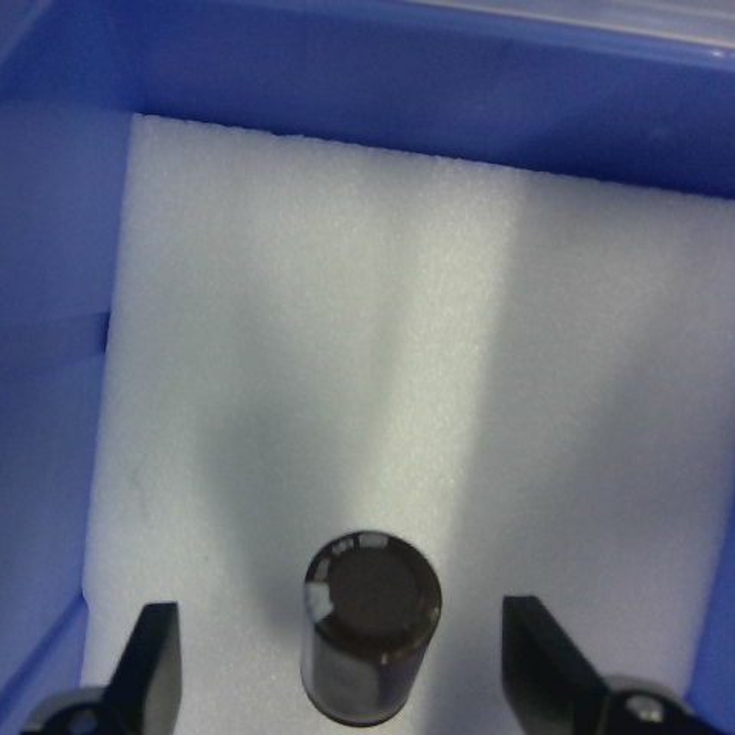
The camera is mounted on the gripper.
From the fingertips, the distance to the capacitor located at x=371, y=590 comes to 12 millimetres.
